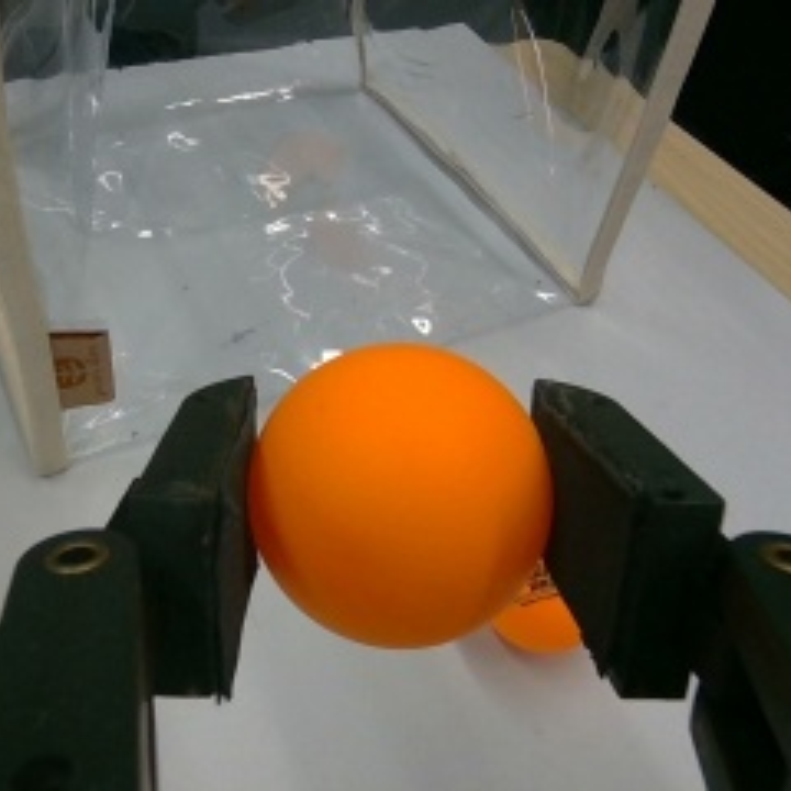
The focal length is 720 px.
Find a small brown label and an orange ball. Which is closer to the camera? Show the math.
Small brown label: pixel (80, 351), depth ≈ 22.1 cm
Orange ball: pixel (400, 502), depth ≈ 6.9 cm
Depths: 6.9 < 22.1
Closer: orange ball
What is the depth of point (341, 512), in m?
0.070
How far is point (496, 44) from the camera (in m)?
0.494
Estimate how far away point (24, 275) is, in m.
0.195
